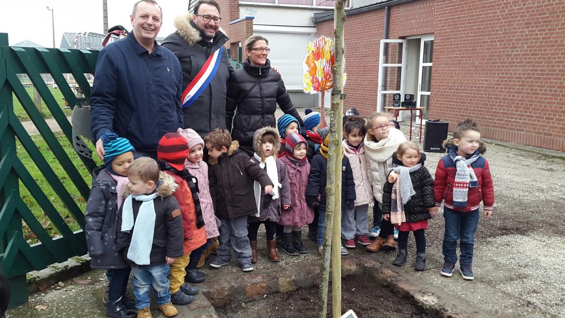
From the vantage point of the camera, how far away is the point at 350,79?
53.3 feet

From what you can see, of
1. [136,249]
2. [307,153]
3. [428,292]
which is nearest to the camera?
[136,249]

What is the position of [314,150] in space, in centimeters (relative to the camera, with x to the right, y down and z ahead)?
(32, -8, 465)

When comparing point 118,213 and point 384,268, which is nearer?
point 118,213

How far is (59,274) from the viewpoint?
3.67 metres

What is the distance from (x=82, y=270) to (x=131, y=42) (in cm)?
191

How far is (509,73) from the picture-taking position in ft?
33.2

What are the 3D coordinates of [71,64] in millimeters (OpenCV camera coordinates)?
(-1559, -698, 3430)

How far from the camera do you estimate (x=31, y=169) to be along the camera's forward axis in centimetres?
773

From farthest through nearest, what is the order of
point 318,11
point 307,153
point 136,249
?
1. point 318,11
2. point 307,153
3. point 136,249

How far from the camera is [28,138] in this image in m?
3.25

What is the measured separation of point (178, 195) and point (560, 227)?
13.9ft

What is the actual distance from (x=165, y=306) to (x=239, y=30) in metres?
17.2

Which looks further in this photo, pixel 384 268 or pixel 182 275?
pixel 384 268

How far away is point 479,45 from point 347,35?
6159mm

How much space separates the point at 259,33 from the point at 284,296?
689 inches

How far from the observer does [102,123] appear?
3.11 m

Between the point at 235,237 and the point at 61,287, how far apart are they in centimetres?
140

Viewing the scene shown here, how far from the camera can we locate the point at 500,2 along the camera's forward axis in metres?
10.2

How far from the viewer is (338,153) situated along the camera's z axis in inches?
112

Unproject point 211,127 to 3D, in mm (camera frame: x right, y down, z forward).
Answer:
(-618, -272, 4046)

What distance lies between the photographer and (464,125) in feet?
12.6

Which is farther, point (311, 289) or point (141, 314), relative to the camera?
point (311, 289)
